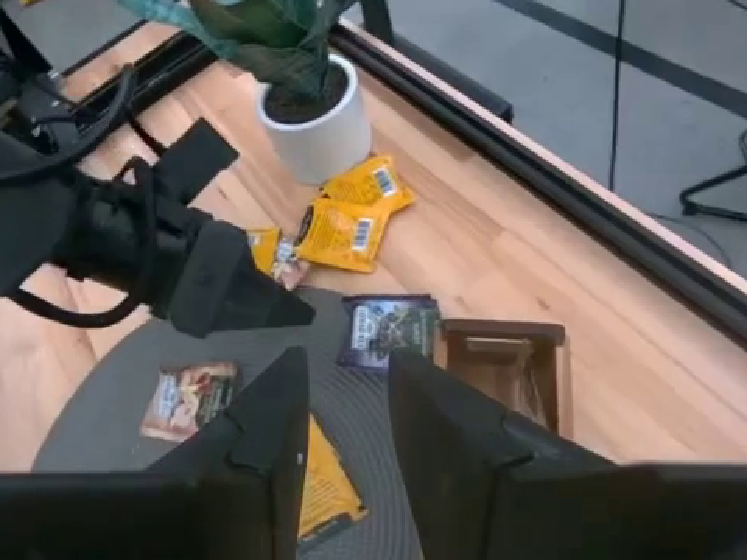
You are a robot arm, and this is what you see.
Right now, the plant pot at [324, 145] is 36 cm from the gripper tips.
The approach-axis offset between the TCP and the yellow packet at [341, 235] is 33 cm.
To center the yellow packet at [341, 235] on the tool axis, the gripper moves 2 cm to the right and 6 cm down.
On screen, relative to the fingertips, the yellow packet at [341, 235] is higher.
